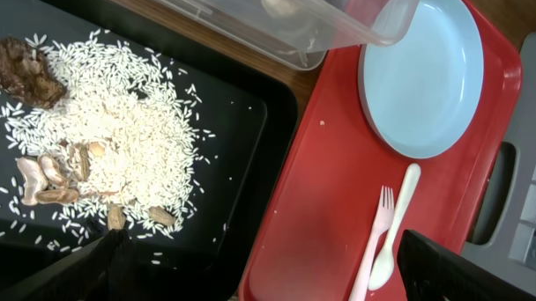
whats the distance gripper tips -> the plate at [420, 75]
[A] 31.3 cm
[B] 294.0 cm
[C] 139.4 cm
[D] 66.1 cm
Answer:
[A]
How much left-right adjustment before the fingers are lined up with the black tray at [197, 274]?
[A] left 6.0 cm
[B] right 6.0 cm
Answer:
[A]
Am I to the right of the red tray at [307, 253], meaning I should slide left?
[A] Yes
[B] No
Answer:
[B]
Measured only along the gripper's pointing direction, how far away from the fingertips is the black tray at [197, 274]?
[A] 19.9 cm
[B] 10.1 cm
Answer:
[B]
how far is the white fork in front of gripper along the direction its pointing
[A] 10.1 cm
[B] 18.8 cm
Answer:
[B]
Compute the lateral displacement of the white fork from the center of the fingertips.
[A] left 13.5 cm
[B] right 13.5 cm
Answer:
[B]
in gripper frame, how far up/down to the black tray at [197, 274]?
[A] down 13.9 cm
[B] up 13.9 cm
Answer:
[A]
